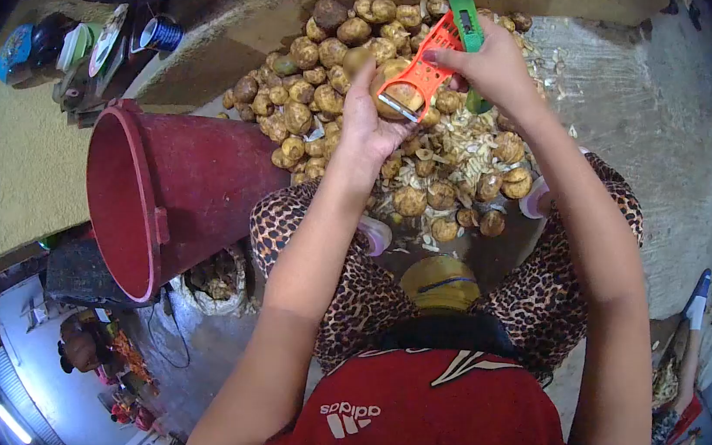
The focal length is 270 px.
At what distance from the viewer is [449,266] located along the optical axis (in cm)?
68.4

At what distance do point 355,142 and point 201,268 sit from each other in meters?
0.928

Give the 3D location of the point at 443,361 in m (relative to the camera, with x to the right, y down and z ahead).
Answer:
(0.088, 0.141, 0.235)

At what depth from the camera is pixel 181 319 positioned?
1201 mm

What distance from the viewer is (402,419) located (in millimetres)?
169

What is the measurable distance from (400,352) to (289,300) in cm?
13.4

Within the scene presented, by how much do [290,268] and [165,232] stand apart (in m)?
0.253

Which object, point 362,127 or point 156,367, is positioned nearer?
point 362,127

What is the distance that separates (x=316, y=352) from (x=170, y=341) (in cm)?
159.8

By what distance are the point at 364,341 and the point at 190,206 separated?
0.400 metres

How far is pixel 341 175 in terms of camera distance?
283 millimetres

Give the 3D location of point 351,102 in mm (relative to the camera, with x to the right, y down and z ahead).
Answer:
(-5, -130, 272)

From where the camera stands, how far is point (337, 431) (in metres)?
0.157

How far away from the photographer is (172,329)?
4.158 feet

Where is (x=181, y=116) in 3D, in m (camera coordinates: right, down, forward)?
(-0.390, -0.238, 0.471)

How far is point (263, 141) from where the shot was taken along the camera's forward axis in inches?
28.37

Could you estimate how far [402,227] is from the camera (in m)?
0.758

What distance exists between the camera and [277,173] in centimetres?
75.8

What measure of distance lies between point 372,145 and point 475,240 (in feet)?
1.846
